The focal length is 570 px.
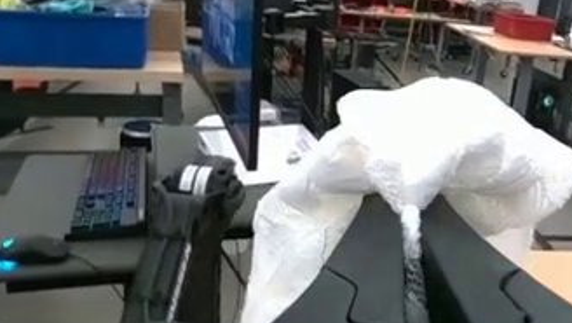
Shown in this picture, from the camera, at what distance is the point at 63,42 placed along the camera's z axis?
7.372 ft

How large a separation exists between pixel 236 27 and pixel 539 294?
114.3 cm

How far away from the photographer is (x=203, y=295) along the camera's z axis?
55.9cm

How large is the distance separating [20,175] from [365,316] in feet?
5.256

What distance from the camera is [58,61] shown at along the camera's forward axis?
2269 millimetres

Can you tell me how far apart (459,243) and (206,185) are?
0.544 m

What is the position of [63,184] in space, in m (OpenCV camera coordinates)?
(-0.542, 0.053, 1.472)

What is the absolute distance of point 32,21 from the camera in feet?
7.166

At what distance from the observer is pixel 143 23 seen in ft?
7.534

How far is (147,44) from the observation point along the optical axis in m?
2.349

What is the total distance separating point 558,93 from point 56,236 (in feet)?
15.298

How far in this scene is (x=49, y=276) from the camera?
44.56 inches

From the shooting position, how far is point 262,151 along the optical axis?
156.1cm

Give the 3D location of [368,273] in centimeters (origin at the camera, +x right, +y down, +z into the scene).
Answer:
(1.1, 1.4, 7.3)

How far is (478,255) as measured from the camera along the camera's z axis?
0.076 metres

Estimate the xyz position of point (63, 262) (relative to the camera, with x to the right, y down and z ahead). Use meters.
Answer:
(-0.425, 0.193, 1.164)
